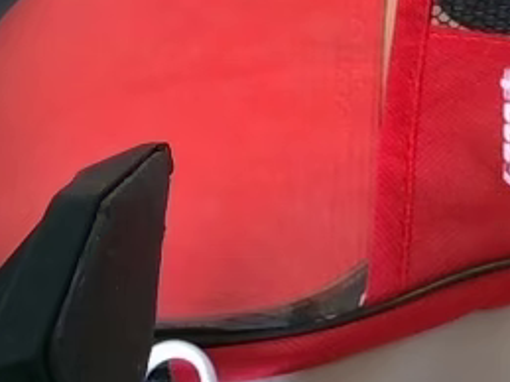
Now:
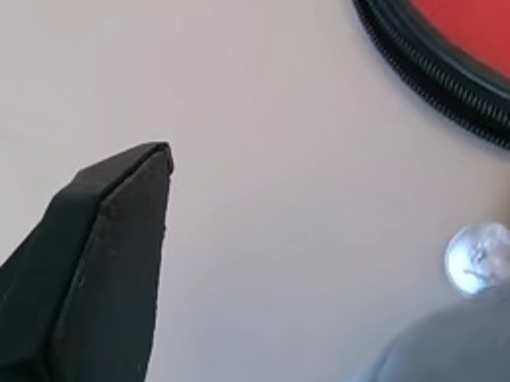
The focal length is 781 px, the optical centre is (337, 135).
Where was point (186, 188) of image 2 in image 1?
hidden
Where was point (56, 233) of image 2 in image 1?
on the gripper
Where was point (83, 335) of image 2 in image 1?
on the gripper
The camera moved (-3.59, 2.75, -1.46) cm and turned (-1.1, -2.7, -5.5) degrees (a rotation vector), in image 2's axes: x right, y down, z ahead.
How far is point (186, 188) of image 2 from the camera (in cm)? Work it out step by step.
Match in image 1: hidden, so can't triangulate
Depth by eye ≈ 23.8 cm
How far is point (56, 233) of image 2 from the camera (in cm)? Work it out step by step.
Match in image 1: it moves with the camera, so can't triangulate
Depth by eye ≈ 9.2 cm
